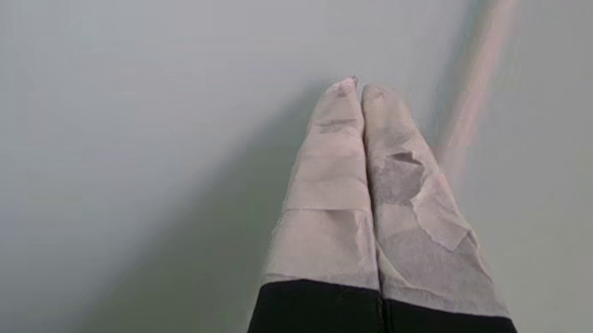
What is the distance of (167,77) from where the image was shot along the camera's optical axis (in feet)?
0.66

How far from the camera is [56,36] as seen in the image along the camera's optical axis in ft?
0.58

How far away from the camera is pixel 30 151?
17.9 centimetres

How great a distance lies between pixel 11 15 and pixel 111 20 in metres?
0.03

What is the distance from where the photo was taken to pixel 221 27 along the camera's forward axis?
20.9 centimetres

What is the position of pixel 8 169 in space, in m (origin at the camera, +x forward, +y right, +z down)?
(0.176, -0.091, 0.001)

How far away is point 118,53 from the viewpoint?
0.19 m

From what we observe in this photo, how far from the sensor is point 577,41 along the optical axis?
376mm

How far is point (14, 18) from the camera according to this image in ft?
0.56

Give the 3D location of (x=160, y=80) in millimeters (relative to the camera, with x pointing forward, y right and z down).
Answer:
(200, -49, -32)

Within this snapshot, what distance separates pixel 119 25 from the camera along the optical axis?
188 millimetres

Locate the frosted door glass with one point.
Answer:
(53,32)
